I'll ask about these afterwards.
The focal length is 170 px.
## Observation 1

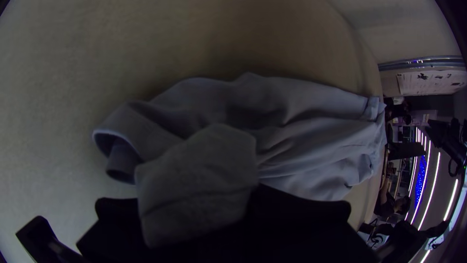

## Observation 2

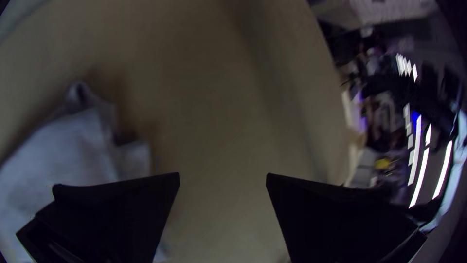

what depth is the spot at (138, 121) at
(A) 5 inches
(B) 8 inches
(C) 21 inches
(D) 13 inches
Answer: B
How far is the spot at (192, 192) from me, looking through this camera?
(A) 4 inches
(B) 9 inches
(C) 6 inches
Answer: B
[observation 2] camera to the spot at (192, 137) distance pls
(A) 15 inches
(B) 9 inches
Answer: B
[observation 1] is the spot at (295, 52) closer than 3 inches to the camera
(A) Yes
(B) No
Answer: B
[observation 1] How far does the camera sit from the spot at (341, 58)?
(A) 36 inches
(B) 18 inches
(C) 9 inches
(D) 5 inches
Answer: C
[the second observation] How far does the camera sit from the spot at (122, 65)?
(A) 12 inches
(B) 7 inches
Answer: B
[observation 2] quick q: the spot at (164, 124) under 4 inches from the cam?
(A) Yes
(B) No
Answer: B
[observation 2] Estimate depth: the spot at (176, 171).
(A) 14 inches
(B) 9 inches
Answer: B
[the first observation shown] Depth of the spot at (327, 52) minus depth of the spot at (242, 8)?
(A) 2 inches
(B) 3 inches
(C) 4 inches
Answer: B
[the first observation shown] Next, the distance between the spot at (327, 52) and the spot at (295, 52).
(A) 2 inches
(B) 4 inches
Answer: B
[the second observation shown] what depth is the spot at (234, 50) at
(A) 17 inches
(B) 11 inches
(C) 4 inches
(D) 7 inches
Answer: B
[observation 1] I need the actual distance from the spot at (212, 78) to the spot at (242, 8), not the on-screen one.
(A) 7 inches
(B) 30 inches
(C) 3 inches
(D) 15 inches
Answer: C
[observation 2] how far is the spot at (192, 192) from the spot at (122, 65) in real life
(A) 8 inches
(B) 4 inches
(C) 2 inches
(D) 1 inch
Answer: A
